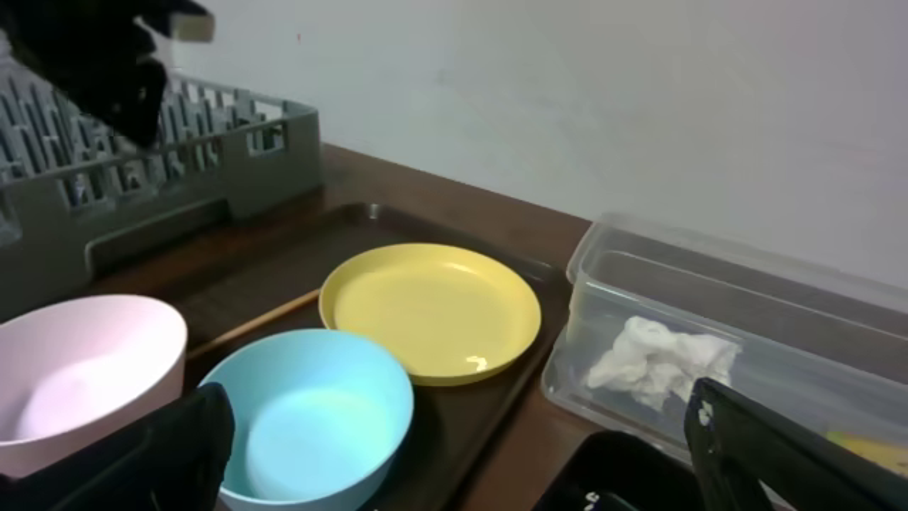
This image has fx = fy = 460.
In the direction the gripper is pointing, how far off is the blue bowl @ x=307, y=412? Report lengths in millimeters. 153 millimeters.
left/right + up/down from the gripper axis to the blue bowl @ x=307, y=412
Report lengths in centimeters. 9.2 centimeters left, 14.4 centimeters down.
